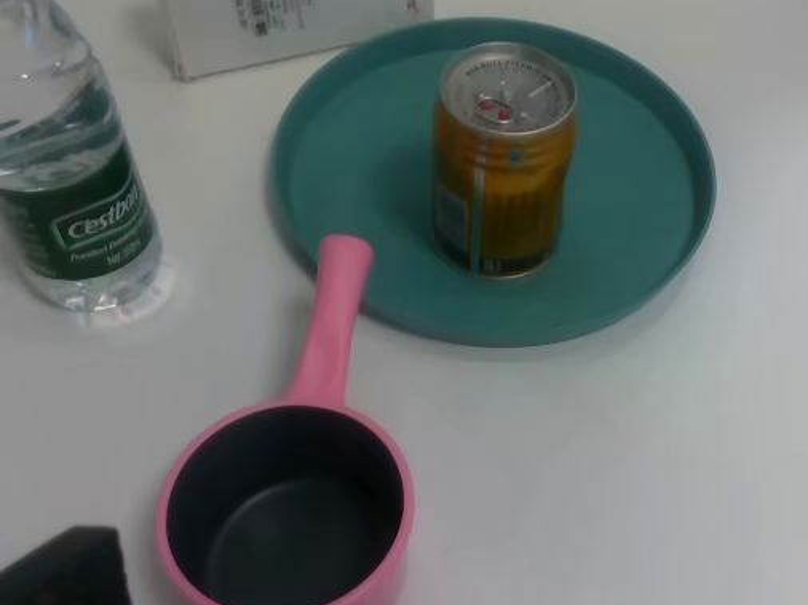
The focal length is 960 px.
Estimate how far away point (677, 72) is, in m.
0.576
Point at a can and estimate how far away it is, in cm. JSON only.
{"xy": [503, 162], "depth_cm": 40.8}
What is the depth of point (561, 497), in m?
0.405
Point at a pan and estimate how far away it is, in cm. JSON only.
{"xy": [289, 530], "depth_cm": 38.2}
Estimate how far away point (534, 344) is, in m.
0.448
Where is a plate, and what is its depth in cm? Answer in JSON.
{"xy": [344, 149], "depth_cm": 51.4}
